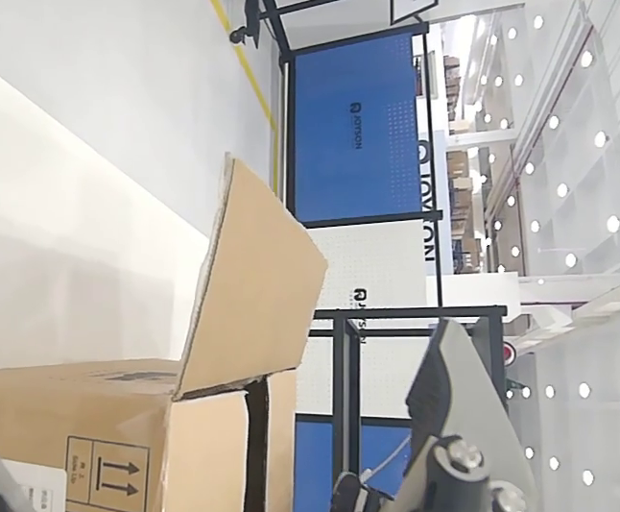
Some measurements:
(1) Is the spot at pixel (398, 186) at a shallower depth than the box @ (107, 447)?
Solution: no
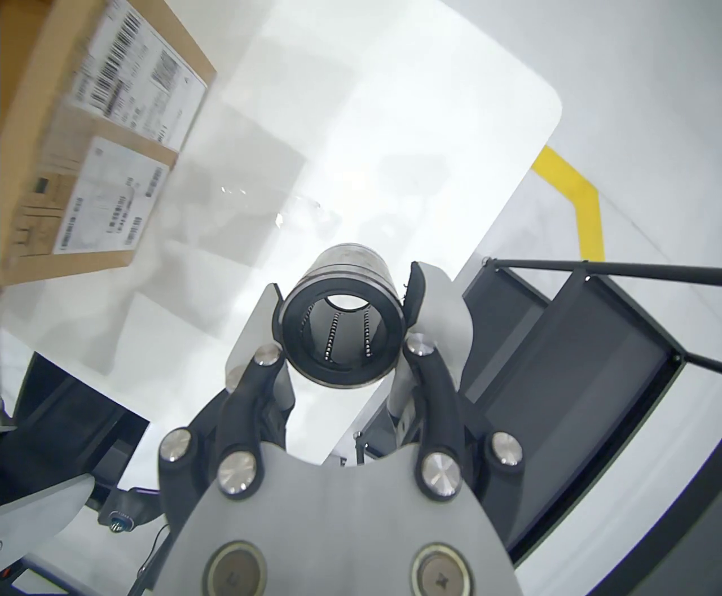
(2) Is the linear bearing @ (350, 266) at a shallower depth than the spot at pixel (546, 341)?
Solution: yes
